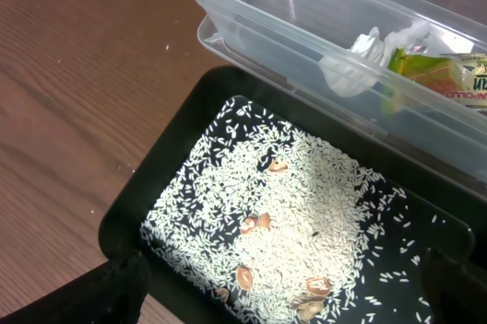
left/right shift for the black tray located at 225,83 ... left: 2.0 inches
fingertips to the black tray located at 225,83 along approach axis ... 8.0 inches
